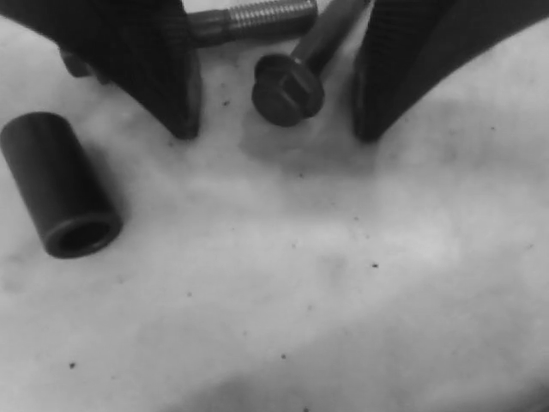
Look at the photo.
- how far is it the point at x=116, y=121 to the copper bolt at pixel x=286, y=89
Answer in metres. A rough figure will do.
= 0.05
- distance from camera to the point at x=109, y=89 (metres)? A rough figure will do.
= 0.13
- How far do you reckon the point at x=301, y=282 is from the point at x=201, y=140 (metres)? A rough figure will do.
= 0.05
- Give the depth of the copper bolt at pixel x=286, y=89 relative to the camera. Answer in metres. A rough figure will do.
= 0.11
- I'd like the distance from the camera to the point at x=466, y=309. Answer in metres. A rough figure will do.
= 0.10
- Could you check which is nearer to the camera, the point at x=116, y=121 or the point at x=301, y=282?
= point at x=301, y=282
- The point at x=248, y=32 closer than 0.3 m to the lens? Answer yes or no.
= yes
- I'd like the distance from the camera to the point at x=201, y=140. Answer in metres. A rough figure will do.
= 0.12
